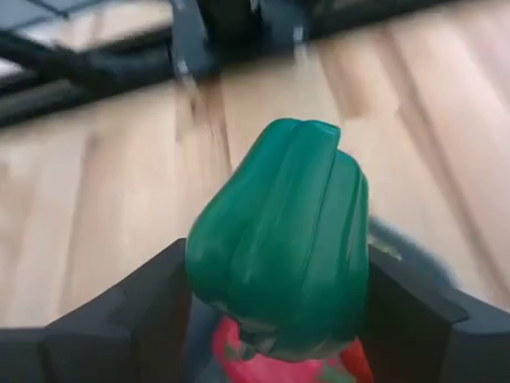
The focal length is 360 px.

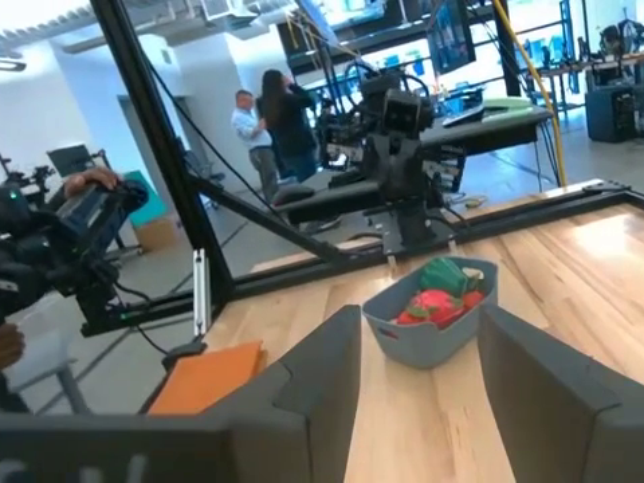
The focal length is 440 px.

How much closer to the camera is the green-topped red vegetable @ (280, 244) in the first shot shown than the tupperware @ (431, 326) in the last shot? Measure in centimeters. 35.7 cm
